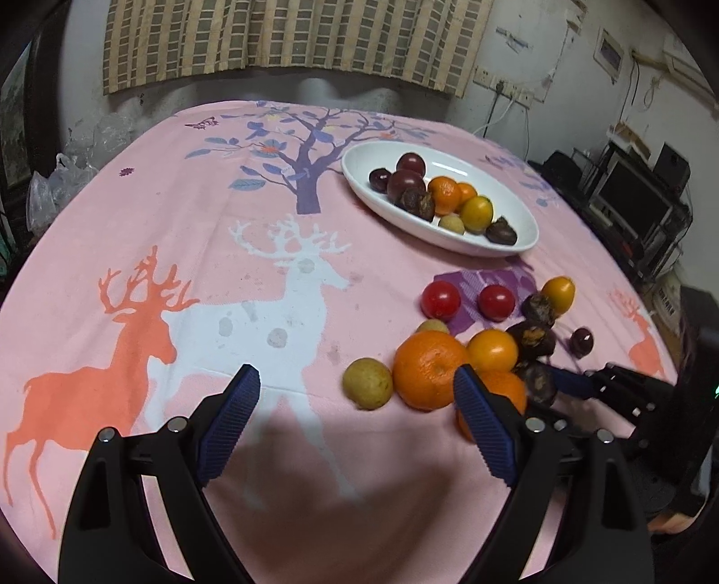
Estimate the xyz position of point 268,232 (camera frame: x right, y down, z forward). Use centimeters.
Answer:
(-7.8, -5.6, 23.2)

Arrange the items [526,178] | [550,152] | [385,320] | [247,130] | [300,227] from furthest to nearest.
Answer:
[550,152] > [526,178] > [247,130] > [300,227] > [385,320]

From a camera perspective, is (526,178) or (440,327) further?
(526,178)

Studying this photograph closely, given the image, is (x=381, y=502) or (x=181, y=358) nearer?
(x=381, y=502)

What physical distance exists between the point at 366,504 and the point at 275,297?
144mm

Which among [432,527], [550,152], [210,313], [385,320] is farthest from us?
[550,152]

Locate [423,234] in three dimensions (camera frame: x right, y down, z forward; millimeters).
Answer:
(59, -53, 232)

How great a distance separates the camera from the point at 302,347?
16.9 centimetres

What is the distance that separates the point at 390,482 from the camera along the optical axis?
12.2 cm

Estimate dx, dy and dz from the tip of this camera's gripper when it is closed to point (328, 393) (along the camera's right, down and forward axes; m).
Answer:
(-0.016, 0.022, 0.022)

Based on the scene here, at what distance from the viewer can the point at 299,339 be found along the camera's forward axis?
17.2 cm

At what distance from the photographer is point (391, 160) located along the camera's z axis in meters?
0.359

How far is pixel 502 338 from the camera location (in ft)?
0.539

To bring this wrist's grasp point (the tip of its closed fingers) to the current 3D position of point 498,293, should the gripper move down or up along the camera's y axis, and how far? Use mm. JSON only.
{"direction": "up", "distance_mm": 37}

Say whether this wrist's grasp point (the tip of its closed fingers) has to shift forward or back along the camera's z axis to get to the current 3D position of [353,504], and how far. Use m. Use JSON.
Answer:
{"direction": "back", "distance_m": 0.020}

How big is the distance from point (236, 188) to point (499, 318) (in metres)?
0.290

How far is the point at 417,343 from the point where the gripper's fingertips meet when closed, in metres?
0.040

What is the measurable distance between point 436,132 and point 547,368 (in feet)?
1.975

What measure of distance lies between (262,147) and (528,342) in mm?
405

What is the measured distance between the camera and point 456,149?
51.7 cm

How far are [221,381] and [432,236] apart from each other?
19.5 cm

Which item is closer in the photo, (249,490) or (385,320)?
(249,490)

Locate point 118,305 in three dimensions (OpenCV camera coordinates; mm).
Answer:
(-174, 7, 147)

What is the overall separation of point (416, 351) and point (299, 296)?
0.091 metres

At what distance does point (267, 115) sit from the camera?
0.434 meters

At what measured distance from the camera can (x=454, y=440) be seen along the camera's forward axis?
14.2 cm

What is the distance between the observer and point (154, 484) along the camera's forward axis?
8.8 cm
